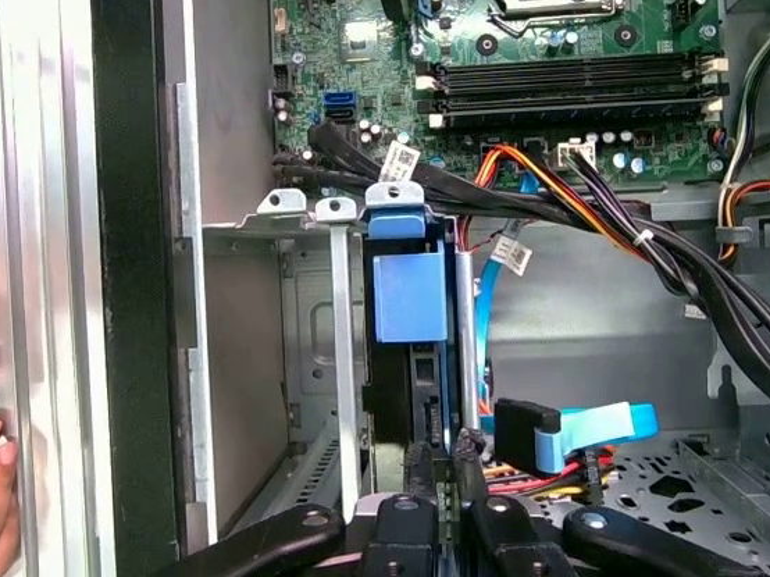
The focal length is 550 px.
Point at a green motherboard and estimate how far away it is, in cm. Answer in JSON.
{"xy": [338, 42], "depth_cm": 30.6}
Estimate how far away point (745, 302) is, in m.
0.22
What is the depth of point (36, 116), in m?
0.34
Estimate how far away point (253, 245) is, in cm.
27.5
